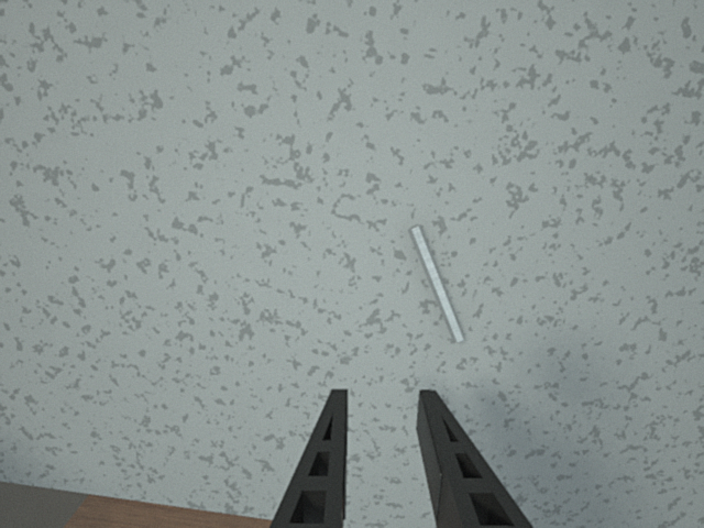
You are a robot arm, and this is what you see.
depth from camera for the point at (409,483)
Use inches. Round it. 9 inches.
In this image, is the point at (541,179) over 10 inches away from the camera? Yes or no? No.
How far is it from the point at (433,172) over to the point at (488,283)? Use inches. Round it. 3 inches.
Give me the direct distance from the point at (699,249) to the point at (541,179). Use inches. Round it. 4 inches.
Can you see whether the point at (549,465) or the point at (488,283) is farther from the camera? The point at (549,465).
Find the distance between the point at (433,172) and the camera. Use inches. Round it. 7 inches.
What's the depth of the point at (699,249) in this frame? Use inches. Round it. 8 inches.
